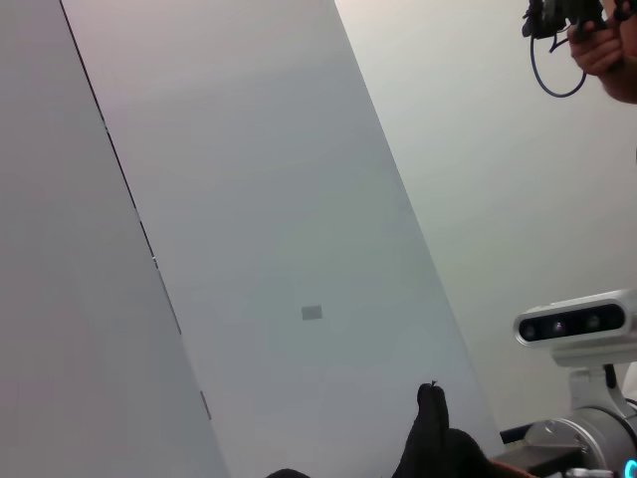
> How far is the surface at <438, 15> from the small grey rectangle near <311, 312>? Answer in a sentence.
In the real scene, the surface at <438, 15> and the small grey rectangle near <311, 312> are separated by 1216 mm, point to point.
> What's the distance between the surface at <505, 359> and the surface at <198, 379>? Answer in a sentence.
The straight-line distance between the surface at <505, 359> and the surface at <198, 379> is 1175 mm.
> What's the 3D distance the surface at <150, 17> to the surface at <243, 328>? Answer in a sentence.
Taking depth into account, the surface at <150, 17> and the surface at <243, 328> are 511 mm apart.
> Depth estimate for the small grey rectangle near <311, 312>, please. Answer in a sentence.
The z-distance from the camera to the small grey rectangle near <311, 312> is 923 mm.
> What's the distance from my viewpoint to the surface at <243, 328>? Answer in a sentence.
The scene depth at the surface at <243, 328> is 924 mm.
